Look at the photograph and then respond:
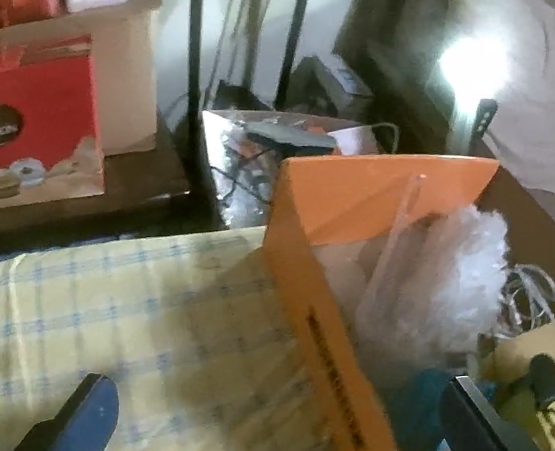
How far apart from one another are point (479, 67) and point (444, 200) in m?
0.38

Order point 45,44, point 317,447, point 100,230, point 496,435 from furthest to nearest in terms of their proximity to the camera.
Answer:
1. point 100,230
2. point 45,44
3. point 317,447
4. point 496,435

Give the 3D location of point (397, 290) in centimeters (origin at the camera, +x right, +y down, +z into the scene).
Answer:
(9.4, 5.0, 31.3)

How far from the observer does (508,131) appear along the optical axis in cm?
80.8

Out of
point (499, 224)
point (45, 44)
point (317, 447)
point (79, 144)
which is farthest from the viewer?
point (79, 144)

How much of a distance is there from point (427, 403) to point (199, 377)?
155 millimetres

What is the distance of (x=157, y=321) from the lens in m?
0.28

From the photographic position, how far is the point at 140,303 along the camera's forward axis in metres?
0.29

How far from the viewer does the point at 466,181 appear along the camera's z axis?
1.206 feet

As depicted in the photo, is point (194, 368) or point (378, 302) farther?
point (378, 302)

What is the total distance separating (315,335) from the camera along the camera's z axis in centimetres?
25.3

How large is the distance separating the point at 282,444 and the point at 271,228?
0.16m

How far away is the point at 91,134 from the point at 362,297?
1.379 ft

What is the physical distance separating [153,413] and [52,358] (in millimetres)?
83

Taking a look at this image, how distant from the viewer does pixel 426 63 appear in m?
0.80

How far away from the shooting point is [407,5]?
0.84 metres

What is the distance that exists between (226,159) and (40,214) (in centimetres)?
30.0

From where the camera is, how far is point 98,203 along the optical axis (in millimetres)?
592

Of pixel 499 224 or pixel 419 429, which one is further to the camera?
pixel 499 224

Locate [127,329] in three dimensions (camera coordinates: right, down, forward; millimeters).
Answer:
(-107, 72, 275)

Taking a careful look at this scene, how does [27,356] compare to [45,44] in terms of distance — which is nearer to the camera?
[27,356]

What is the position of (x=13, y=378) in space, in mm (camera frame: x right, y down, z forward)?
(-183, 100, 228)

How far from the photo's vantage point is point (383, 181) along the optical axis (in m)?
0.33
